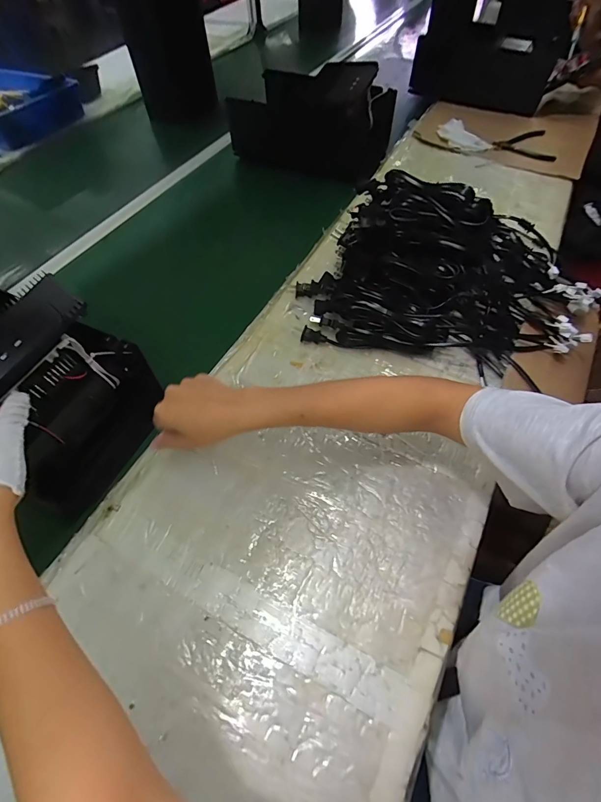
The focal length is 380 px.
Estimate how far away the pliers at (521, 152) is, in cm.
96.0
